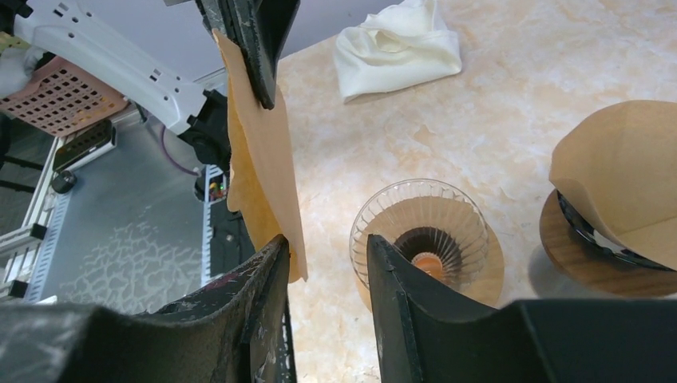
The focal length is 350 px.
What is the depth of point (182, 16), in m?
0.670
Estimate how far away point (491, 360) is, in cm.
4.3
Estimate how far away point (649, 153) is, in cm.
21.7
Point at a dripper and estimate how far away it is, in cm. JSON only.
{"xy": [423, 234], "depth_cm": 29.4}
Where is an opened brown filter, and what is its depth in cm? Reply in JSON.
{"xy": [623, 176], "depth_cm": 23.0}
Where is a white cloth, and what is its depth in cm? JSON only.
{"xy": [400, 48], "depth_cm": 55.8}
